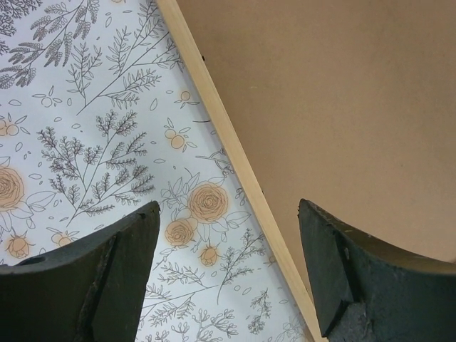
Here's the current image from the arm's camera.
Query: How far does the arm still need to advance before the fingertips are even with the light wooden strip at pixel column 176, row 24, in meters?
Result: 0.164 m
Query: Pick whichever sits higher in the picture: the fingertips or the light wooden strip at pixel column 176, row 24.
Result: the light wooden strip at pixel column 176, row 24
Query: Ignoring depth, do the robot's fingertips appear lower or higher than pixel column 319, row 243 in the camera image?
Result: higher
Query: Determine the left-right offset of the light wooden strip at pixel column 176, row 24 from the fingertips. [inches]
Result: left 1.7 in
